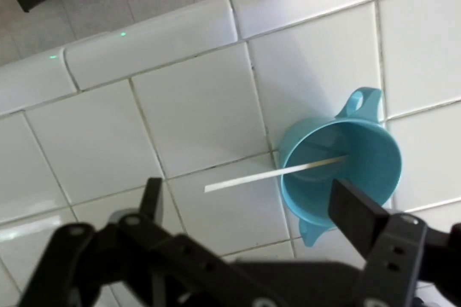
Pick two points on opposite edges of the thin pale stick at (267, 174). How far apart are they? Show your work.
Real size ≈ 14.6 cm
Opposite edges: (204, 189), (344, 157)
Apparent size = √((344 - 204)² + (189 - 157)²) = 144 px
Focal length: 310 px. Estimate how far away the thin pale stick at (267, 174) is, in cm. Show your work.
Distance = focal length · real size / apparent size = 310 · 14.6 / 144 = 31.4 cm
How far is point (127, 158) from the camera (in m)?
0.324
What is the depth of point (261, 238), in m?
0.357
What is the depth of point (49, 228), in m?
0.357
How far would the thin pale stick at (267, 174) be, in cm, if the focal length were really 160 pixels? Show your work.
Distance = focal length · real size / apparent size = 160 · 14.6 / 144 = 16.2 cm
